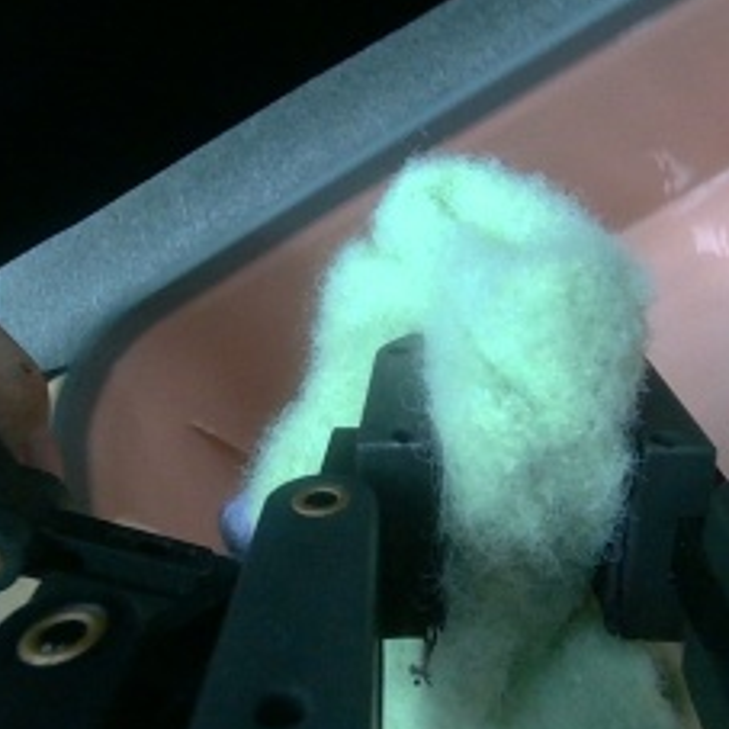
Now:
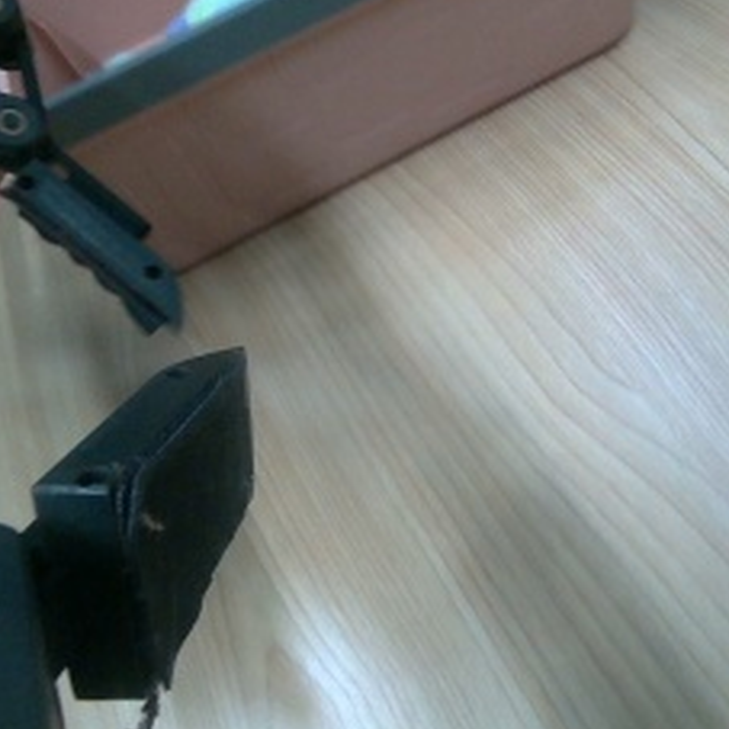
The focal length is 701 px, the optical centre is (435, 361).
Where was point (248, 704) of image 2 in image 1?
out of view
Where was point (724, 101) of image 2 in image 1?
out of view
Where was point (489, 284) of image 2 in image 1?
out of view
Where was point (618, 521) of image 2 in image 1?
out of view
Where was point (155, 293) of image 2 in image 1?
moved
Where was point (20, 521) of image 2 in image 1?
out of view
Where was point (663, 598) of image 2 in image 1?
out of view
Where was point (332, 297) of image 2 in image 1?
out of view
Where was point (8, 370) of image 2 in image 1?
out of view
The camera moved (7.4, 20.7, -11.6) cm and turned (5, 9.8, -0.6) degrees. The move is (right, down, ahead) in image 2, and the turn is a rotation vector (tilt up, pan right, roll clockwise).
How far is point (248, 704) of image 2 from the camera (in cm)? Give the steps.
Match in image 1: out of view, so can't triangulate
Estimated depth ≈ 19.0 cm
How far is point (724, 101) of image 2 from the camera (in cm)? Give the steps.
Match in image 1: out of view, so can't triangulate
Estimated depth ≈ 26.8 cm
